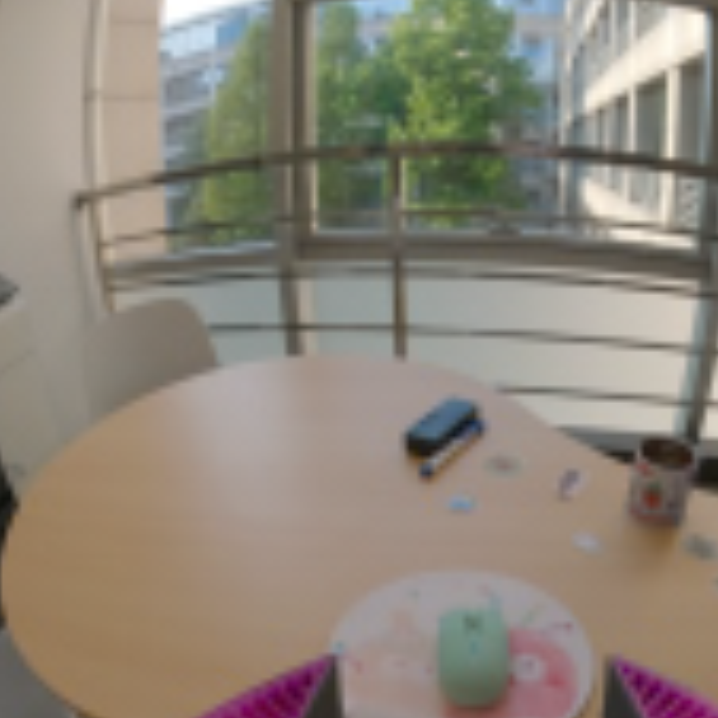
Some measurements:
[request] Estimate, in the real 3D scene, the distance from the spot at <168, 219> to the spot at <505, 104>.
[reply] 1.36 m
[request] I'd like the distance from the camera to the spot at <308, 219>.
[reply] 2.04 m
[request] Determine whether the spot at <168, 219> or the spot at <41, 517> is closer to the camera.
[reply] the spot at <41, 517>
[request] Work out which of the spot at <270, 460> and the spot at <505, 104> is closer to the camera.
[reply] the spot at <270, 460>
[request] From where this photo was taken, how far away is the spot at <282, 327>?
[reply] 2.17 m
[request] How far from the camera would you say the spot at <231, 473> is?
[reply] 0.73 m
